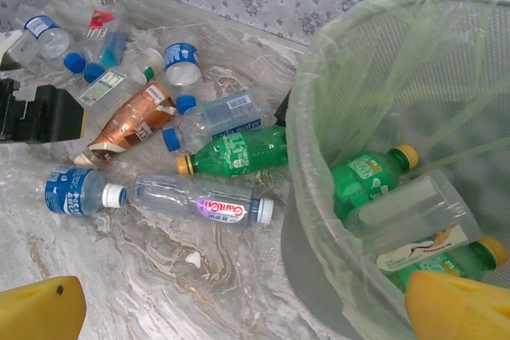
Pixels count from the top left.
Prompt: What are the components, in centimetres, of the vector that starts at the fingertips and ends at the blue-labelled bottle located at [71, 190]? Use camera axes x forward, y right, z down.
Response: (31.0, -21.2, -0.4)

